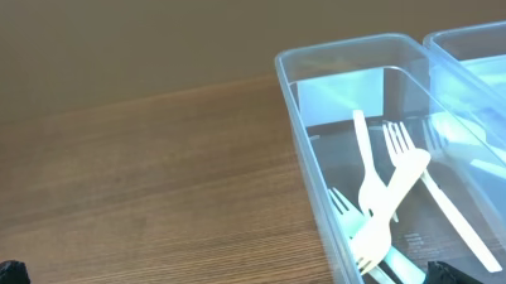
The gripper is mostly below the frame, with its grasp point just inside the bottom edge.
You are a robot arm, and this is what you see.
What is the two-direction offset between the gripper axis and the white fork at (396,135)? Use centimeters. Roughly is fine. Right 17 cm, down 11 cm.
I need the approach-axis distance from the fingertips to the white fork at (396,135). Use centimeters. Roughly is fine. About 30 cm.
